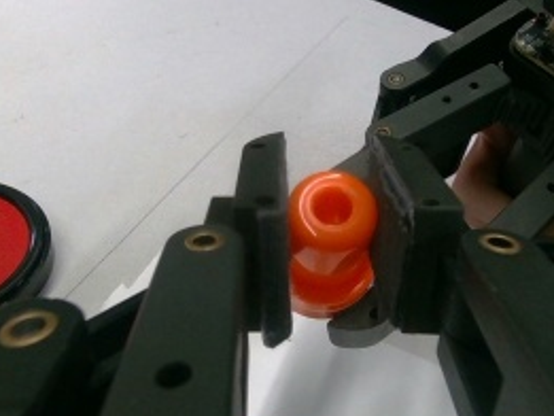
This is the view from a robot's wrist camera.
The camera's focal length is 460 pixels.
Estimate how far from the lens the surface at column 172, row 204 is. ~8.5 inches
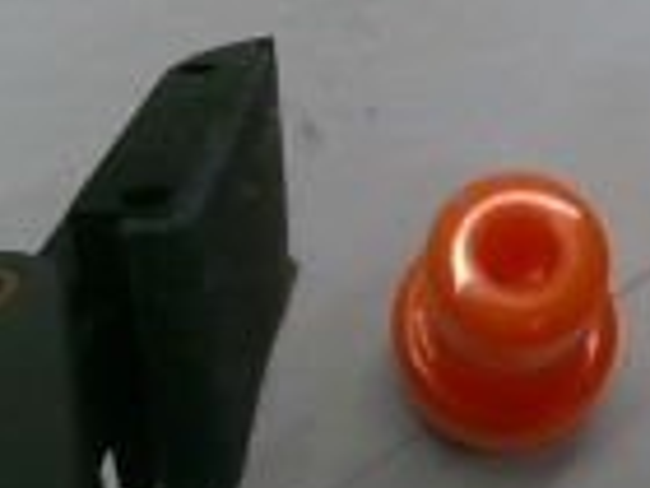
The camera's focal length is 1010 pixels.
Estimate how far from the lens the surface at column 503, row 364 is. ~4.4 inches
